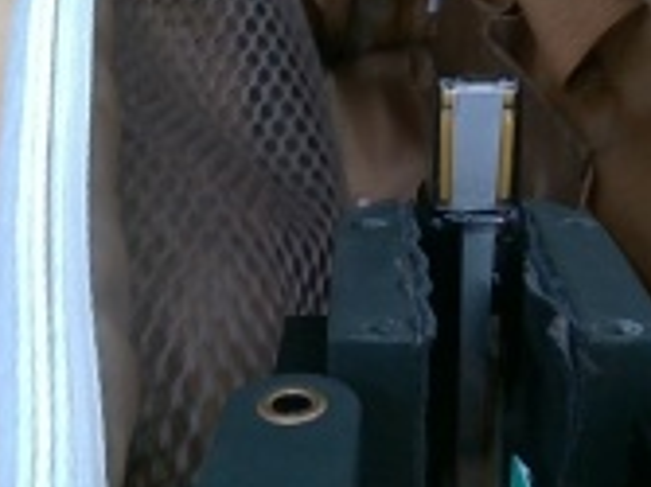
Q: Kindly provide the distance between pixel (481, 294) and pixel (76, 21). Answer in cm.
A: Best guess: 6.8 centimeters.
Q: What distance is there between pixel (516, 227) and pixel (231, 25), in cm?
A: Close to 8.8 centimeters.
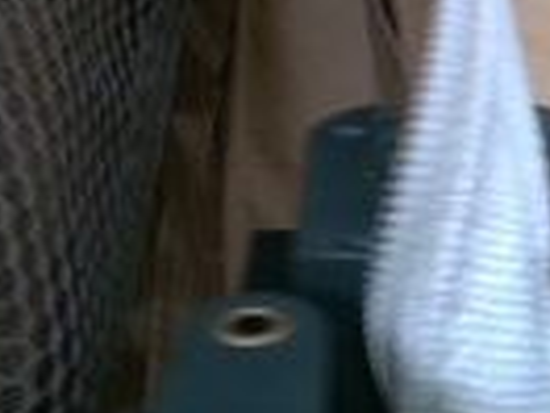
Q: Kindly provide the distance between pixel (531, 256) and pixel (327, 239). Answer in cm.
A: Best guess: 1.8 centimeters.
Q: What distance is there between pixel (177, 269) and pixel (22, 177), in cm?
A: Close to 8.9 centimeters.
